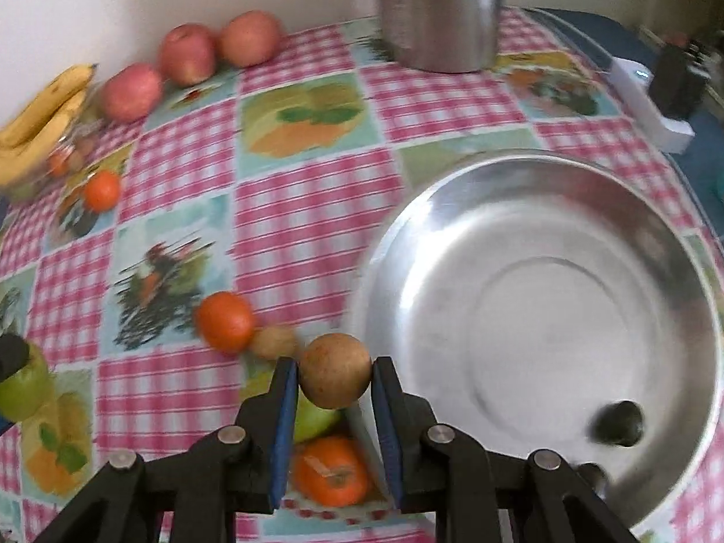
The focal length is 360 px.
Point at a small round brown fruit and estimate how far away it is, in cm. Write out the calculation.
Position in the image: (337, 360)
Edge pixels: (335, 333), (335, 409)
Size in the image = 409 - 333 = 76 px
Physical size ≈ 2.6 cm
Distance from the camera = focal length × physical size / size in the image = 360 × 2.6 / 76 = 12.3 cm
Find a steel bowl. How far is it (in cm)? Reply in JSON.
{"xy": [527, 295], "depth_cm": 18.4}
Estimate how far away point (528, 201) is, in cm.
19.8
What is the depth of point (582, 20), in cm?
30.8
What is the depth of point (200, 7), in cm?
31.6
